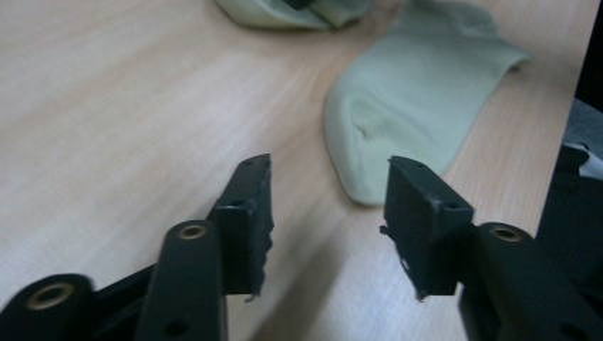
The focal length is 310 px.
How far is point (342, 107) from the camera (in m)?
0.146
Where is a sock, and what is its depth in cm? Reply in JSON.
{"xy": [407, 95], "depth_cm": 17.2}
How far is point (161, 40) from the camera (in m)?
0.163
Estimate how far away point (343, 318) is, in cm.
11.1
